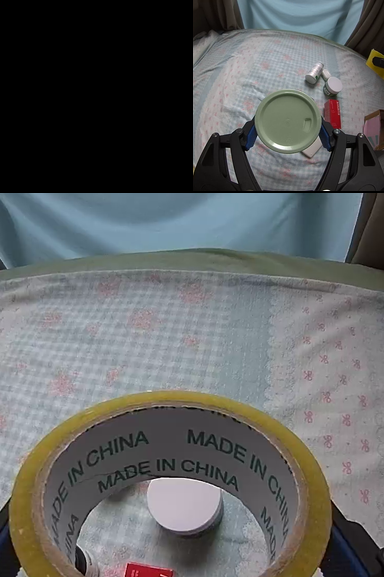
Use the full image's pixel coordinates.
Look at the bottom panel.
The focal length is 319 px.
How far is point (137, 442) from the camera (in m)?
0.121
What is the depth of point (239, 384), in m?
0.393
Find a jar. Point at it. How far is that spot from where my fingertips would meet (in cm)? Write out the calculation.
Where the fingertips would meet: pixel (170, 488), depth ≈ 12.9 cm
Jar: pixel (185, 507), depth ≈ 27.4 cm
Ahead = object depth - fingertip depth = 27.4 - 12.9 = 14.5 cm
Right of the fingertips ≈ 1.4 cm
Down from the fingertips ≈ 5.9 cm
Distance = √(ahead² + right² + down²) = √(14.5² + 1.4² + 5.9²) = 15.7 cm
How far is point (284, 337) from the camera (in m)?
0.417
